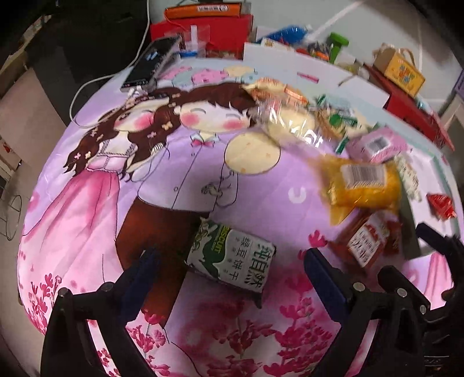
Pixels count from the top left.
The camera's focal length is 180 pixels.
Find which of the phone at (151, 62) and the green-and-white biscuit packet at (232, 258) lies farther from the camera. The phone
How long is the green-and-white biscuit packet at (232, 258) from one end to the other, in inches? 2.3 in
